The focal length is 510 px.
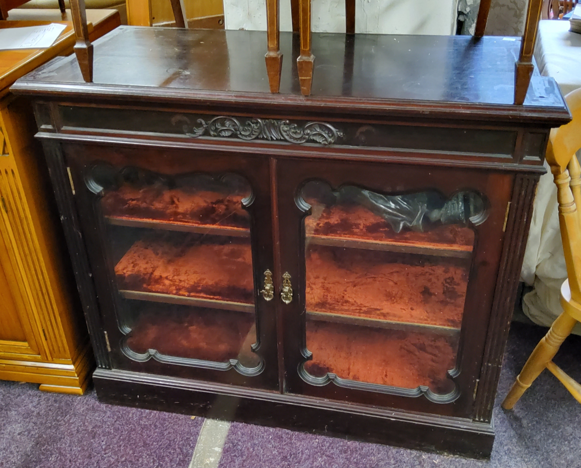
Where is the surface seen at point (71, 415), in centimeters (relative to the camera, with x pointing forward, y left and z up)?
(129, 55, -46)

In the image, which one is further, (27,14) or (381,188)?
(27,14)

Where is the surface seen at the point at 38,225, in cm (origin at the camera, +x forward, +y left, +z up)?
(115, 56, 2)

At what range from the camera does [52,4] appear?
7.62 feet

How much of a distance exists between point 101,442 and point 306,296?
62 centimetres

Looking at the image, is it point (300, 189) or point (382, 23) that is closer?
point (300, 189)

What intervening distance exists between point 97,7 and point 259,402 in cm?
215

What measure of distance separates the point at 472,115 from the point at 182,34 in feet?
2.48

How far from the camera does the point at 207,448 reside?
1204 millimetres

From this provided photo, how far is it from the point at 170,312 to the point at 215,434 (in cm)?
31

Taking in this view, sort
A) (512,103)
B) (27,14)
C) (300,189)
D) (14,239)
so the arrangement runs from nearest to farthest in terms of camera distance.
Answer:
(512,103)
(300,189)
(14,239)
(27,14)

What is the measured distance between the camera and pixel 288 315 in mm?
1098

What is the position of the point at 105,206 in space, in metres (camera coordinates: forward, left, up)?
(1.09, 0.39, 0.06)

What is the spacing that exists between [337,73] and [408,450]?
854 millimetres

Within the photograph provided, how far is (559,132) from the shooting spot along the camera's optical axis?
952 millimetres

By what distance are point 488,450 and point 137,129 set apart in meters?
1.01

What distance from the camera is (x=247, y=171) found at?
961 mm

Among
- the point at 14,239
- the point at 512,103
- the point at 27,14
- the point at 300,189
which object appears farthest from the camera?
the point at 27,14

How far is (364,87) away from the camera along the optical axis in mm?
889

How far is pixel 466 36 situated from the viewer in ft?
3.81

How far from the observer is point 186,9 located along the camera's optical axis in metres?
1.94

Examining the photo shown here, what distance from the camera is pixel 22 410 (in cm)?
130
